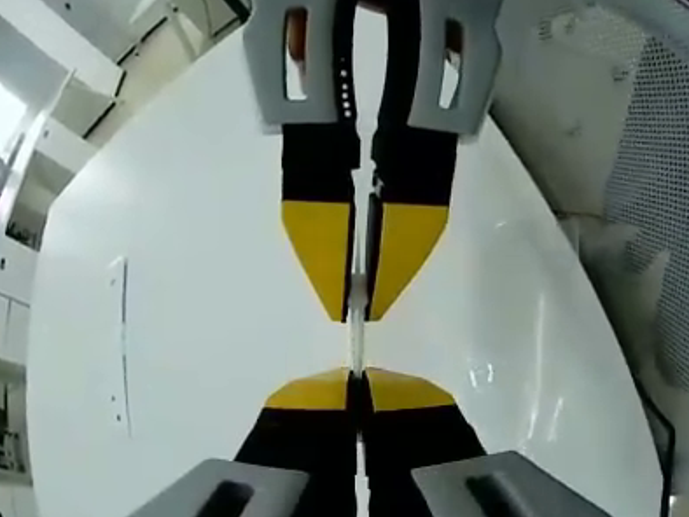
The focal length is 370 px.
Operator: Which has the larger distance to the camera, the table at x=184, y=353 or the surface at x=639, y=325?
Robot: the table at x=184, y=353
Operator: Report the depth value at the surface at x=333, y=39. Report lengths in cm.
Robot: approx. 9.6 cm
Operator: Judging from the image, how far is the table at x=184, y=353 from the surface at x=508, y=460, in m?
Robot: approx. 0.434 m
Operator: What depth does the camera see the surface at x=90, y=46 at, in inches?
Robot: approx. 113.6 in
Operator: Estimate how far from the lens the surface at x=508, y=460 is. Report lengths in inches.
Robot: approx. 2.4 in
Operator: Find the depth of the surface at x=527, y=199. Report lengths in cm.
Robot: approx. 28.4 cm
